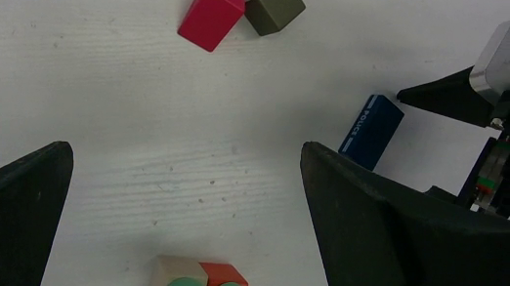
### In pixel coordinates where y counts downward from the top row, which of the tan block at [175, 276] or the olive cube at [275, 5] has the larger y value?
The tan block

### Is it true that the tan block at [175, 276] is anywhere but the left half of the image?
No

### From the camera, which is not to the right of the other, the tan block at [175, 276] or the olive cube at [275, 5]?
The tan block

